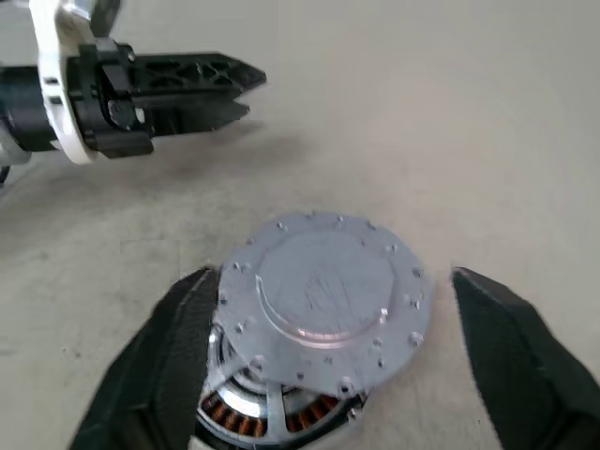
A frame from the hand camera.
Query: How far back from the lens is point [26, 157] in inches? No need to be exact.
Result: about 9 inches
Query: If I drew a straight line from the motor housing @ [267, 416] to the lid @ [323, 293], how long would it be in inches? No need to be exact.
Result: about 2 inches
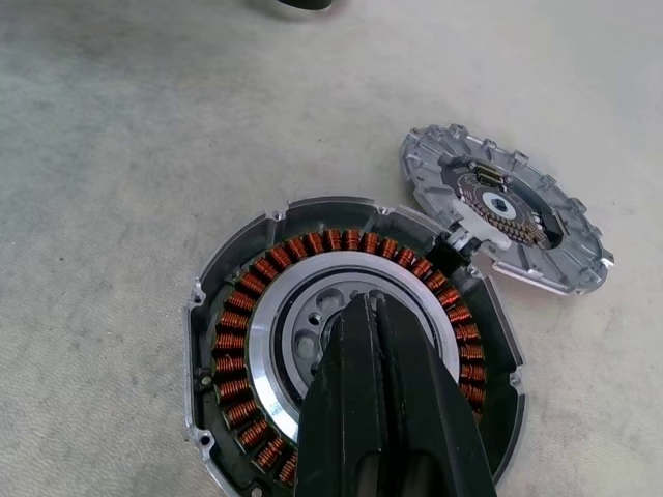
Query: How far back from the lens is the motor housing @ [248, 342] in inches? No need to be exact.
Result: about 4 inches
Query: If I drew a straight line from the lid @ [509, 213] to the motor housing @ [248, 342], how long would it be in inches? No need to be exact.
Result: about 5 inches
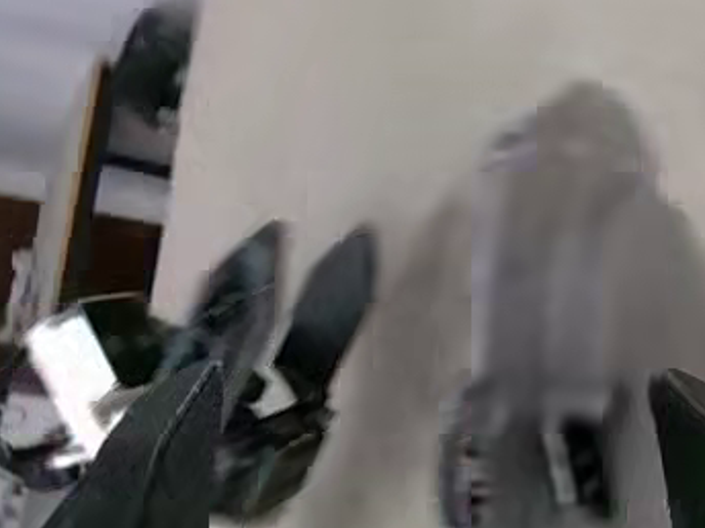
Query: How far back from the lens is point [93, 486] in inches? No need to be exact.
Result: about 3 inches
Query: If I drew a straight line from point [93, 486] to point [267, 457], how long would it be in inches? No need to be exact.
Result: about 8 inches
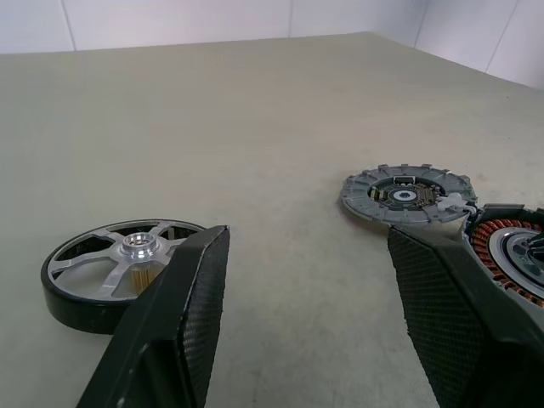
Query: How far back from the lens is the spoked rotor @ [119, 263] in inches? No need to be exact.
Result: about 6 inches
Query: If I drew a straight line from point [307, 303] to the spoked rotor @ [119, 263], how long would it be in inches? No need to be exact.
Result: about 4 inches
